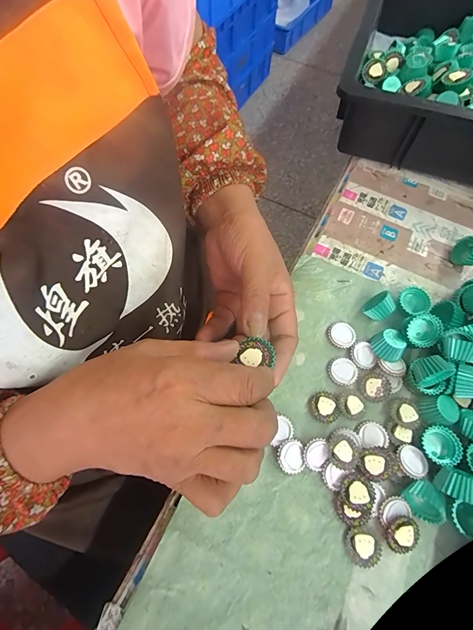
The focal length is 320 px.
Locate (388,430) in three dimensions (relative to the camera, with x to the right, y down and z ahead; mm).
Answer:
(138, 105, 295)

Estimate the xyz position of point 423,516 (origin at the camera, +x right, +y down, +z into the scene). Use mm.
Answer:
(154, 166, 267)

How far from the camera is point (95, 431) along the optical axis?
0.19 meters

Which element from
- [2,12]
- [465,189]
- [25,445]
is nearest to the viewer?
[2,12]

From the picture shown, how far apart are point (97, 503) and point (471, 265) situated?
19.56 inches

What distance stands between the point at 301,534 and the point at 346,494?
0.164 ft

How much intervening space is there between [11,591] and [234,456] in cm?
105.9

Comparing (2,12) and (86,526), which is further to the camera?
(86,526)

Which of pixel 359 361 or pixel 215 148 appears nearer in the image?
pixel 215 148

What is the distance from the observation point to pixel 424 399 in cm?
30.0

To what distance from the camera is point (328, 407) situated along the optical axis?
29.9cm

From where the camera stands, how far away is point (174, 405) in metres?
0.17

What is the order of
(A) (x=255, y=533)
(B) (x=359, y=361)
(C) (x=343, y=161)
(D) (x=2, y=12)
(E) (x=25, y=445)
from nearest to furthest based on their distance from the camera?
(D) (x=2, y=12) < (E) (x=25, y=445) < (A) (x=255, y=533) < (B) (x=359, y=361) < (C) (x=343, y=161)

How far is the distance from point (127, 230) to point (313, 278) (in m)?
0.21

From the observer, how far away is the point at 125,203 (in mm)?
225

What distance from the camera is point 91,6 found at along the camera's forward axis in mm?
174

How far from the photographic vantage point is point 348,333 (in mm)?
331

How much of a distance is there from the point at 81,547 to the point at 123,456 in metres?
0.23

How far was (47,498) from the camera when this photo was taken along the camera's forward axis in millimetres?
231

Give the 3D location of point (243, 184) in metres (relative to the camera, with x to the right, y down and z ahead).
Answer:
(0.006, -0.121, 0.301)

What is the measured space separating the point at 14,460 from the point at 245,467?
5.26 inches

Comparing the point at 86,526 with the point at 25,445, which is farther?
the point at 86,526

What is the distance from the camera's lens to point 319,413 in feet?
0.98
